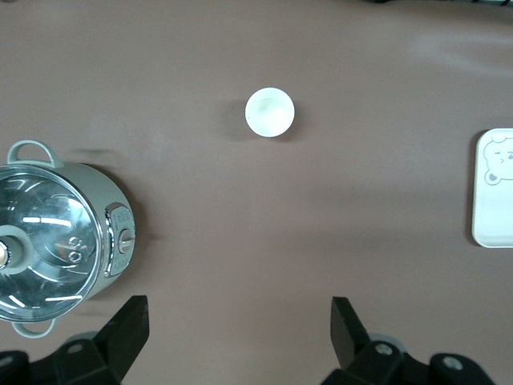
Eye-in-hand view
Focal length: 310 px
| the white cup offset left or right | Right by 2.8 cm. |
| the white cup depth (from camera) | 52.2 cm. |
